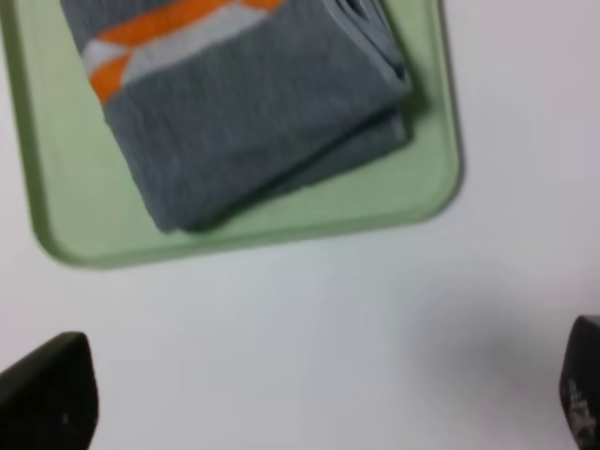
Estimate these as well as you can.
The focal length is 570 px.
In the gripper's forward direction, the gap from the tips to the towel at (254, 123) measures 8.2 in.
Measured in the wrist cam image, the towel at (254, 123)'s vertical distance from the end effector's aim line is 0.3 in up.
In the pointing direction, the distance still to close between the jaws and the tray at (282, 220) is 9.0 in.
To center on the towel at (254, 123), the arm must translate left.
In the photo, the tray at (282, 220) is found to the left of the gripper.
